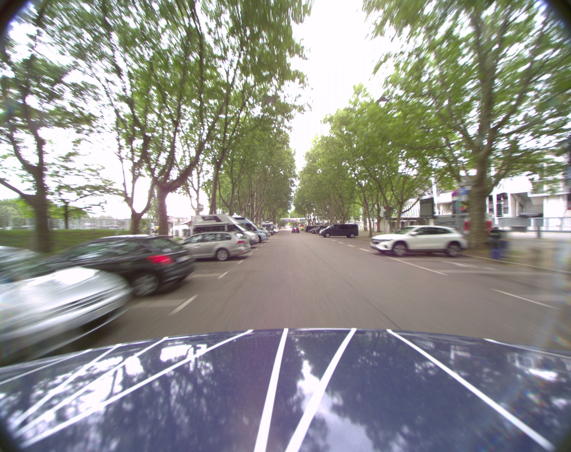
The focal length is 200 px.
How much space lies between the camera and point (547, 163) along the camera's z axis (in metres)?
18.9

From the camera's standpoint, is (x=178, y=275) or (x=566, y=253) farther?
(x=566, y=253)

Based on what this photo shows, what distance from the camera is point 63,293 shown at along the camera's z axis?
2.85 meters

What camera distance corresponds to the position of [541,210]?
221ft

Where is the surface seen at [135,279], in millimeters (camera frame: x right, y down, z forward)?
(-3631, 1215, 4809)

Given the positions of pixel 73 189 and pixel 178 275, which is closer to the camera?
pixel 178 275

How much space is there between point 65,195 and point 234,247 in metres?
31.8

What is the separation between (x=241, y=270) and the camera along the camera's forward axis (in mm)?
7925

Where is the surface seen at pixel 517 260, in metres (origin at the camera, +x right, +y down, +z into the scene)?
(10.82, 1.52, 9.40)

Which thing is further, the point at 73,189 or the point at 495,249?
the point at 73,189

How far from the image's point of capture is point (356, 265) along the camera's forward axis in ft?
27.2

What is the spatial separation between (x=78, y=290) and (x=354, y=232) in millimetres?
28275

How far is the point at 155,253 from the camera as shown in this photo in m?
4.96

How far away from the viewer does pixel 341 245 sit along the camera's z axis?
16736 mm

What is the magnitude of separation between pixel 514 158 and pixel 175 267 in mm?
27588

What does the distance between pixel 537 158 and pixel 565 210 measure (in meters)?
73.8

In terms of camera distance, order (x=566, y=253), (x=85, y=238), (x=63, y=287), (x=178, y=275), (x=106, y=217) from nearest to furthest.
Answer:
(x=63, y=287) → (x=178, y=275) → (x=566, y=253) → (x=85, y=238) → (x=106, y=217)

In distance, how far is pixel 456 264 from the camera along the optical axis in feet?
28.8

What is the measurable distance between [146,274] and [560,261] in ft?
49.9

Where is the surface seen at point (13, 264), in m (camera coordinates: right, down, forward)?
(-4.42, 0.58, 3.24)

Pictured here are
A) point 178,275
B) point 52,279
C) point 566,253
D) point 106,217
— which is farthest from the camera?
point 106,217

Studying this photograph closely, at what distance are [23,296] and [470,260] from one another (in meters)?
14.1

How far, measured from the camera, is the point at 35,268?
10.9 ft
